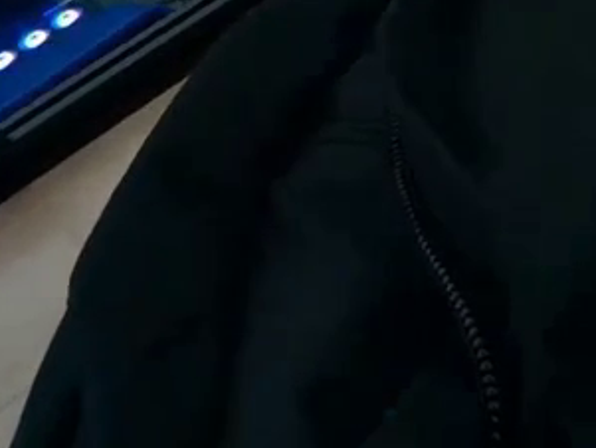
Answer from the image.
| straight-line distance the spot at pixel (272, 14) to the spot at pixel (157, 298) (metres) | 0.101 |
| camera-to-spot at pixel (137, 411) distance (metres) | 0.144 |
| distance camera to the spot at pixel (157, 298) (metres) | 0.162 |
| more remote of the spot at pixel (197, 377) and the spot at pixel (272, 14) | spot at pixel (272, 14) |
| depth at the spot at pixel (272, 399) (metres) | 0.140 |
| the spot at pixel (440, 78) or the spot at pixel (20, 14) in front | spot at pixel (440, 78) |
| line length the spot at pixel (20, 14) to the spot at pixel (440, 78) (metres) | 2.439 |
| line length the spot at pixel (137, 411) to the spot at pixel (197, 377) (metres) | 0.014 |
